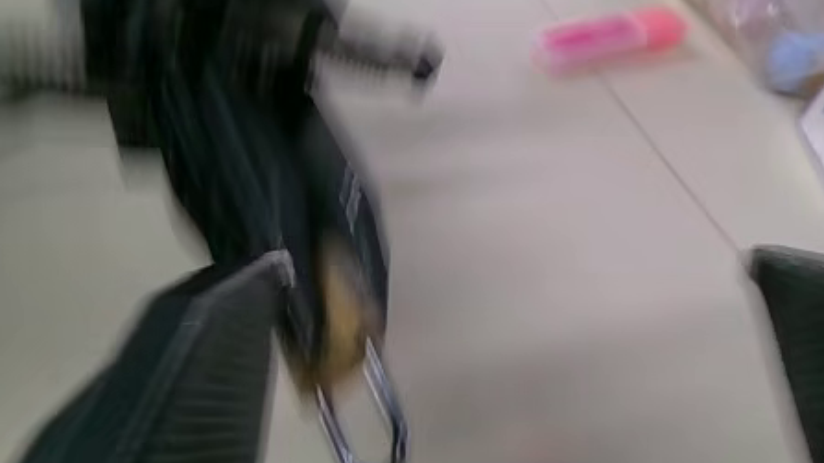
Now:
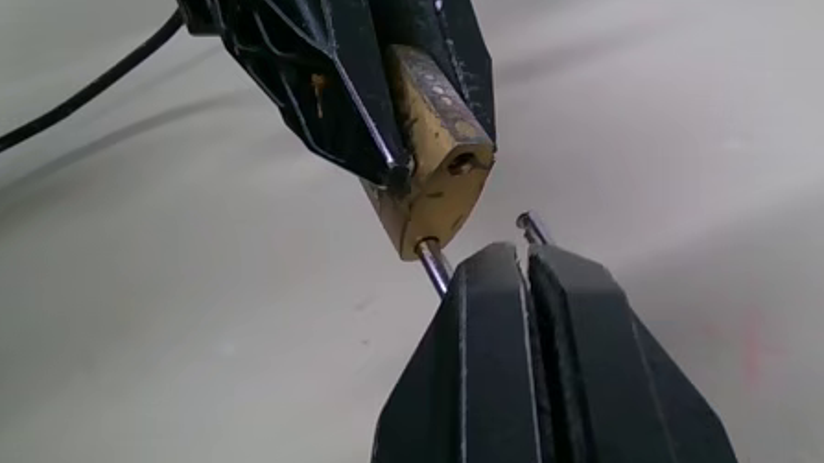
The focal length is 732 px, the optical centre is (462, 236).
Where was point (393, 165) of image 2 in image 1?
moved
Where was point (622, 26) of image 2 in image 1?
[491, 161]
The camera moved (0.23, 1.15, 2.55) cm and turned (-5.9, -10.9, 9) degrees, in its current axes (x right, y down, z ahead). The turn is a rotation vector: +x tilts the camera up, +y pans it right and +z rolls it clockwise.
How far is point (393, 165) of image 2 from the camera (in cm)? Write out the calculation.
In image 1: it moved, so can't triangulate
Estimated depth ≈ 10.3 cm
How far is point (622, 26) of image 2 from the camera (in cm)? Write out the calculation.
In image 1: (491, 161)
Lens distortion: small
With the camera's turn undone = (491, 161) rotated by (5.9, 10.9, -9) degrees = (616, 66)
Parallax in y = 66 - 26 = 40 px
Pixels from centre = 66 - 236 = -170 px
Depth = (focal length · move down - pixels from centre · move ahead) / parallax = (732 · 1.15 - (-170) · 2.55) / 40 = (841.8 - (-433.5)) / 40 = 1275.3 / 40 = 31.9 cm
